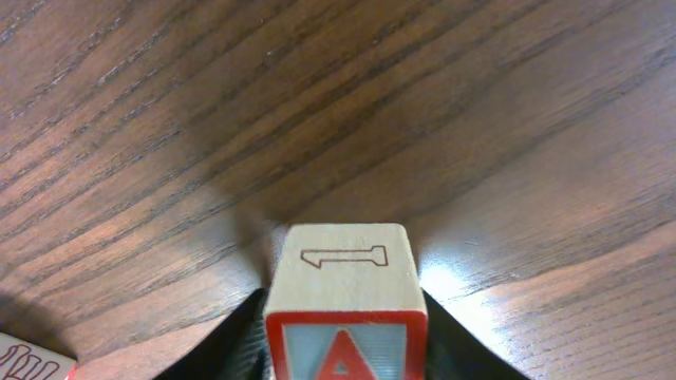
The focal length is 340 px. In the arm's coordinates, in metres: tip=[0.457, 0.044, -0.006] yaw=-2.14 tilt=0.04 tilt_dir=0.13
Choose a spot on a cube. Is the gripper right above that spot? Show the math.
Cube: pixel (345, 311)
Spot straight below the gripper: (334, 302)
Offset right in the image ~ 0.003 m
Offset up in the image ~ 0.023 m (measured parallel to the ground, though from here the point appears below the landing spot)
Image right, in the arm's axes = (cos(yaw), sin(yaw)) = (cos(-2.14), sin(-2.14)) = (-0.539, -0.842)
Image up, in the arm's axes = (-sin(yaw), cos(yaw)) = (0.842, -0.539)
Move = offset right * image right + offset up * image up = 0.003 * (-0.539, -0.842) + 0.023 * (0.842, -0.539) = (0.018, -0.015) m
Goal = tip + move = (0.457, 0.044) + (0.018, -0.015) = (0.475, 0.029) m
Distance to move = sqrt(0.018**2 + (-0.015)**2) = 0.023 m
Lined up (within 0.02 m)? 0.023 >= 0.02, so no
